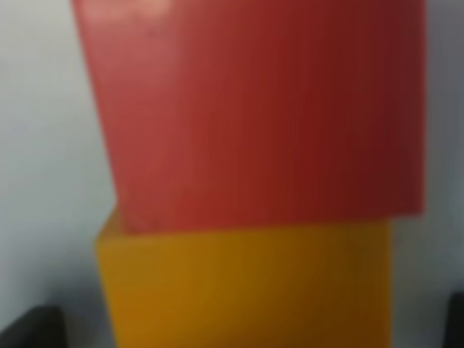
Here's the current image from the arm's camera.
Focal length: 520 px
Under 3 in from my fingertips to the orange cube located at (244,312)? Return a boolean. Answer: True
